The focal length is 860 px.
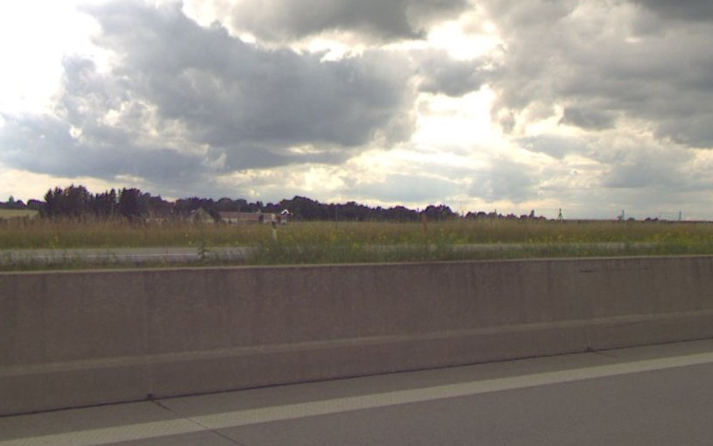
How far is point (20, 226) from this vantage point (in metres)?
27.3

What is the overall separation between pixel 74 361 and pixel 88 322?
29cm

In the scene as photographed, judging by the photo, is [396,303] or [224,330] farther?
[396,303]

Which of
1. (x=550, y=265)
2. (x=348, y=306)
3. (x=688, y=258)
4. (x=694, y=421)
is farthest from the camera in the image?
(x=688, y=258)

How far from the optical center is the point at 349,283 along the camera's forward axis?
24.7 ft

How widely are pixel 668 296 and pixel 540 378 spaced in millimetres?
3668

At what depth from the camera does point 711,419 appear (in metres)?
6.35

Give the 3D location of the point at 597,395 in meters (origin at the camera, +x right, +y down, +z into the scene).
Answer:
(1.78, 1.25, 7.02)

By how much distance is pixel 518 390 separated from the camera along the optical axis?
7.02 meters

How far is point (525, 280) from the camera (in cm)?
904

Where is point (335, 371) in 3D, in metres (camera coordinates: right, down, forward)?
(-0.21, 1.17, 7.24)

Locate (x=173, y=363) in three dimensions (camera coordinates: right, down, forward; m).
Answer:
(-1.36, 1.00, 6.30)

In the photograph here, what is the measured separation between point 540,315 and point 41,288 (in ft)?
16.9

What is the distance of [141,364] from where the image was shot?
6.08 metres

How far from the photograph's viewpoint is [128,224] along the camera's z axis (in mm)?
30658

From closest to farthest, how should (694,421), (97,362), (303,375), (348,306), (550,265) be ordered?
(97,362) < (694,421) < (303,375) < (348,306) < (550,265)

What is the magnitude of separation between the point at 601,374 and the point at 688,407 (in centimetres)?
111

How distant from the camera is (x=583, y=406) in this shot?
6.61m

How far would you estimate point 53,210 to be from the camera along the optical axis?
29.1 m

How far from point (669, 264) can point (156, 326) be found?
660 centimetres

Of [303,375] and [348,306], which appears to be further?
[348,306]

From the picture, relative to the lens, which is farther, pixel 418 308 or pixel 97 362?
pixel 418 308

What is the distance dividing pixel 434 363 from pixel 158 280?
107 inches
